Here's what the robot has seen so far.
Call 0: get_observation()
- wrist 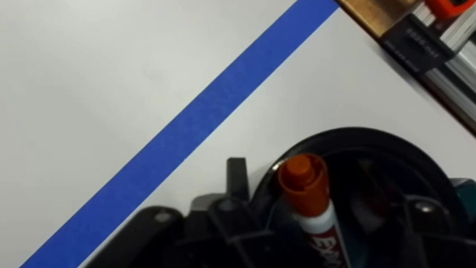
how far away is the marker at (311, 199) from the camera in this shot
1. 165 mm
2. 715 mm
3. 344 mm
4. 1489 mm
1
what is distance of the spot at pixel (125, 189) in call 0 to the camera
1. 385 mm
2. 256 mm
2
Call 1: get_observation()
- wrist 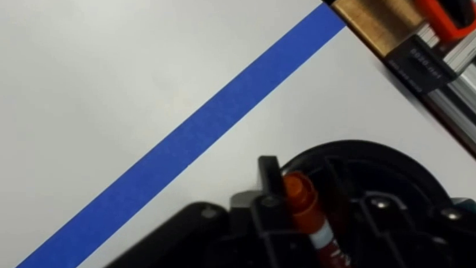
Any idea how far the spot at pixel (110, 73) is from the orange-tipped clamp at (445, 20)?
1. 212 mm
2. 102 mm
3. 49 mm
1
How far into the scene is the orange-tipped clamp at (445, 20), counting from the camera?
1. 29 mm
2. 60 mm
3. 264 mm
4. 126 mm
3
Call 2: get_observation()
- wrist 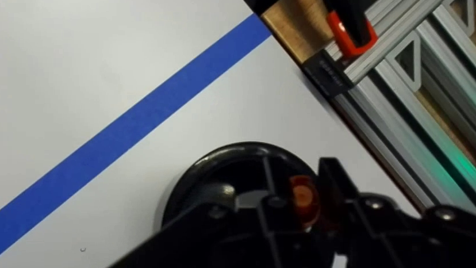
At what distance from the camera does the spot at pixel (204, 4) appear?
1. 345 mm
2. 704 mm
1
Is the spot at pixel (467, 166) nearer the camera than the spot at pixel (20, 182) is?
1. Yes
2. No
2
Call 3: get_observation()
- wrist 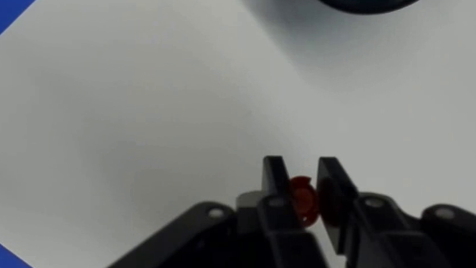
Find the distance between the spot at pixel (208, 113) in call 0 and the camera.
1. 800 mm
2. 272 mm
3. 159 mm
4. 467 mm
2
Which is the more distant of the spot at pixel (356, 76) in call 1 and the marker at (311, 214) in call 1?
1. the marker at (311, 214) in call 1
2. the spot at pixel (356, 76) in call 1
2
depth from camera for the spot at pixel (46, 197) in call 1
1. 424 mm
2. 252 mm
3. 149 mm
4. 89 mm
2
